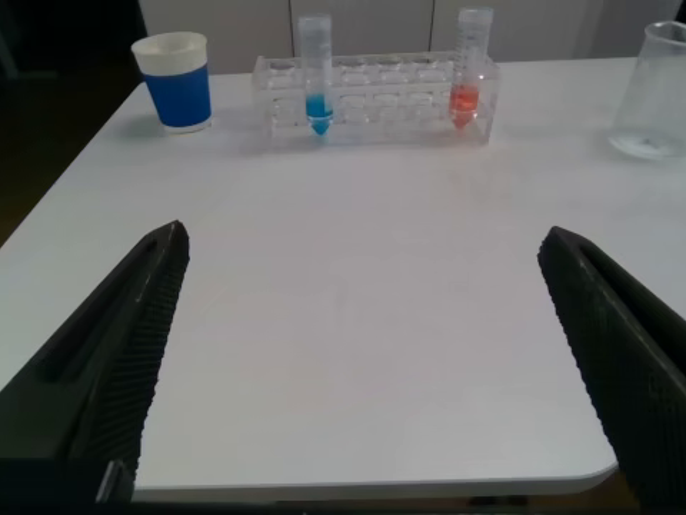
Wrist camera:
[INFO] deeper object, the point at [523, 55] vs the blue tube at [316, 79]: The point at [523, 55].
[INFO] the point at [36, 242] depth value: 369 mm.
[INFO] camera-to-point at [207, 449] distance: 232 mm.
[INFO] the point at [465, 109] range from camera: 464 mm.
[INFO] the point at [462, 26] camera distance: 424 mm.
